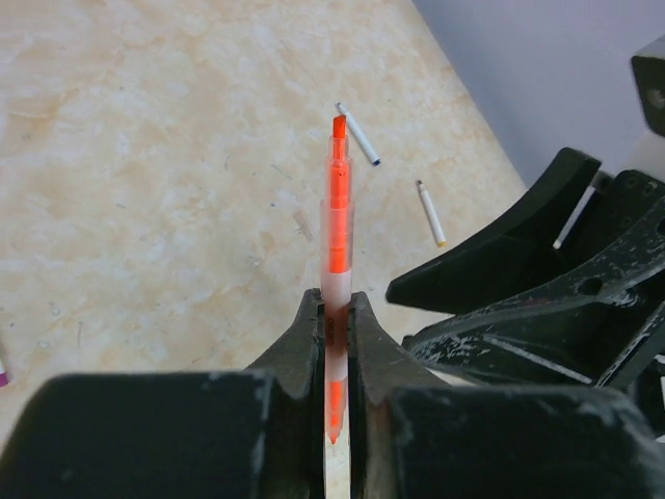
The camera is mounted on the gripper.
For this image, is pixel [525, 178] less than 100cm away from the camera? yes
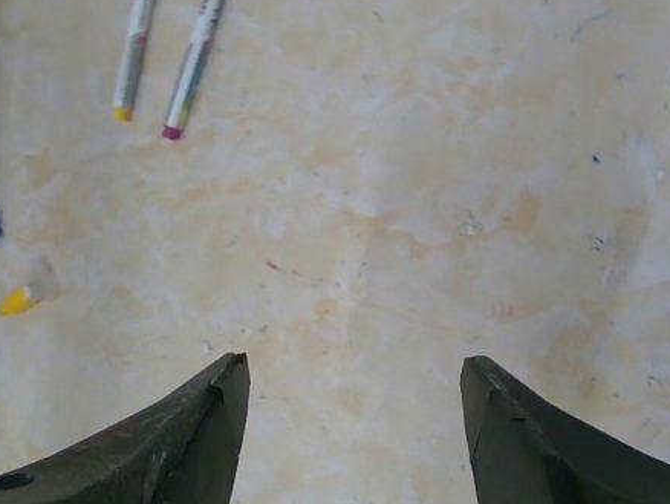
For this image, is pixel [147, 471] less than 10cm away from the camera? yes
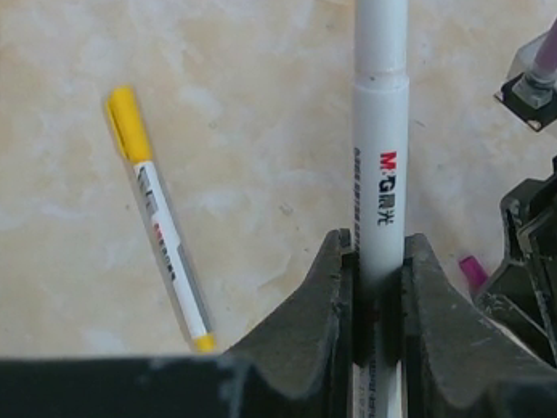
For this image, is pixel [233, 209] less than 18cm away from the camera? no
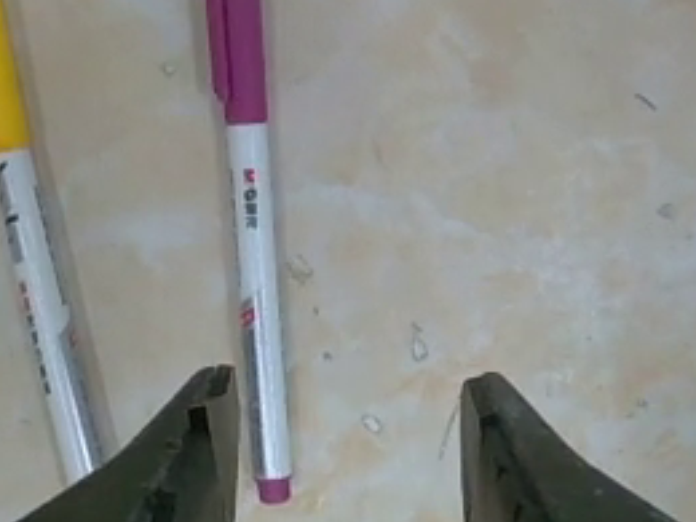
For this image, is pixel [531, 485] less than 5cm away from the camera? no
